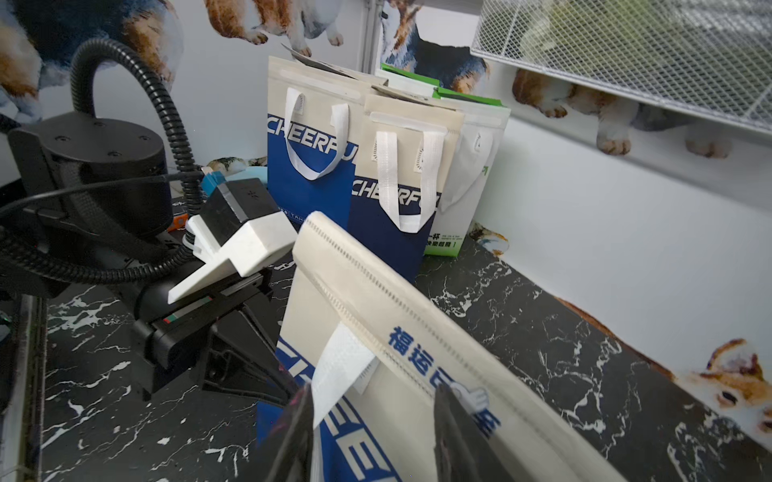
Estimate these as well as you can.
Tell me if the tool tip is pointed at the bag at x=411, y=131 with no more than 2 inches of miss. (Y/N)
N
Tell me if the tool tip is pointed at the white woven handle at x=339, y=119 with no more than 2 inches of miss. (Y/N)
N
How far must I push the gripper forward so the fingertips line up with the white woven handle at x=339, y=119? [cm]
About 38.1 centimetres.
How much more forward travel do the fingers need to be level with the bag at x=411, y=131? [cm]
Roughly 27.7 centimetres.
